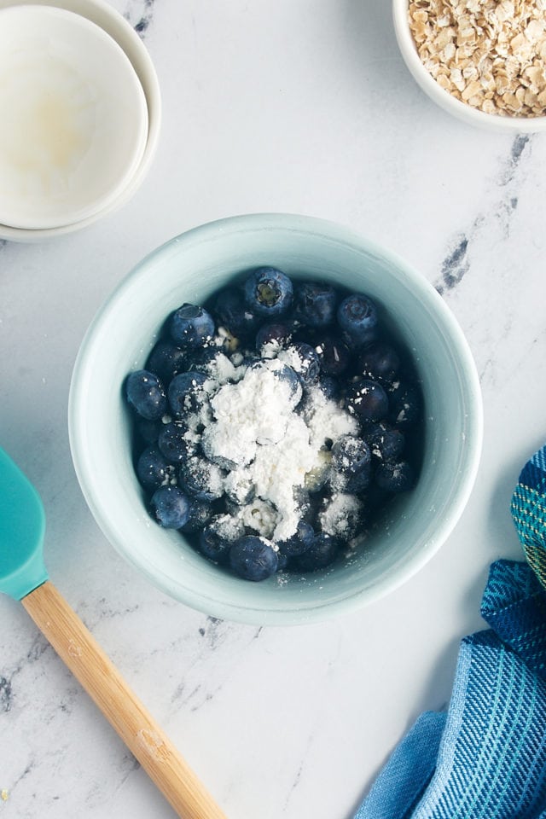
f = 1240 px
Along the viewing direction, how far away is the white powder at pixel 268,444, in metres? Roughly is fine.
0.43 metres
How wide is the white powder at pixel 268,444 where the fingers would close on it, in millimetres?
53 millimetres
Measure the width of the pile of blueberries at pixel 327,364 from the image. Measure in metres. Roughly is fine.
0.10 metres
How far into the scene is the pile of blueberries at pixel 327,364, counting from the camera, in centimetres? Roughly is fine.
45 centimetres
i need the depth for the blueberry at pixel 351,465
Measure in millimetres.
429 millimetres
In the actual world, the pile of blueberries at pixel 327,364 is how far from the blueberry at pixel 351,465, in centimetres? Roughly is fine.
4 centimetres
